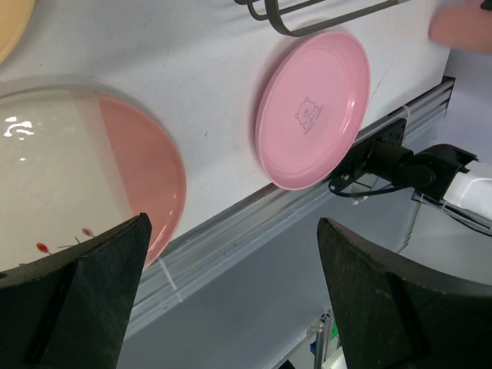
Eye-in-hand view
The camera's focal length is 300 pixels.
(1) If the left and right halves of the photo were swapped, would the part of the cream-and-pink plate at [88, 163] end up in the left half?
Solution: no
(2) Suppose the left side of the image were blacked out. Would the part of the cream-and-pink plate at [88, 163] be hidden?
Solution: yes
